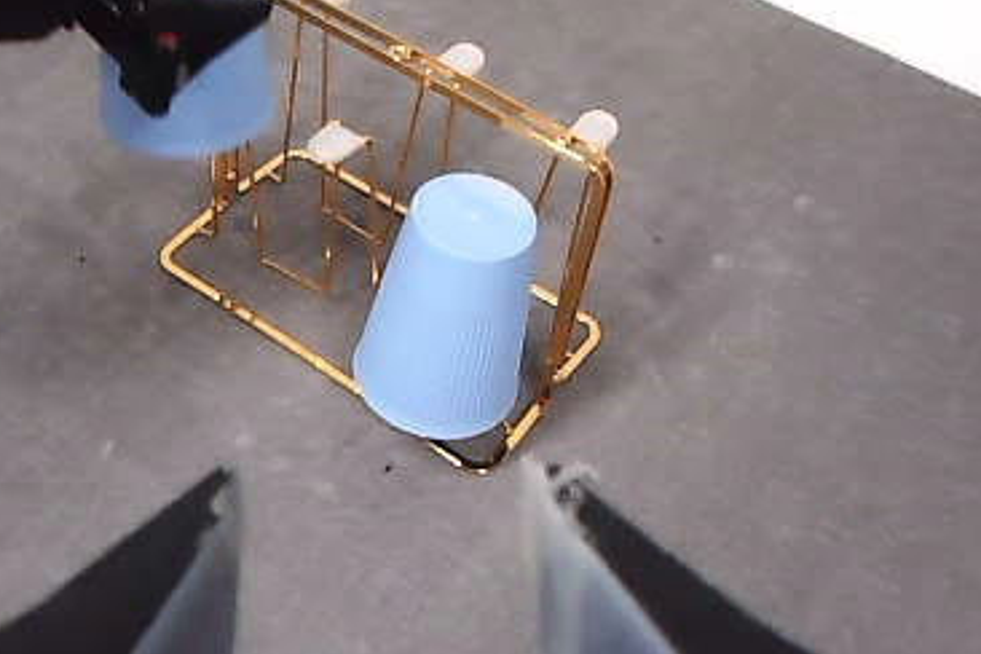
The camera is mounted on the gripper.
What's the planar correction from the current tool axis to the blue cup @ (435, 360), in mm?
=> To center the blue cup @ (435, 360) on the tool axis, the gripper moves 13 millimeters right and 162 millimeters down.
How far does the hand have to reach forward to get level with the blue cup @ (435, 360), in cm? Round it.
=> 37 centimeters ahead.
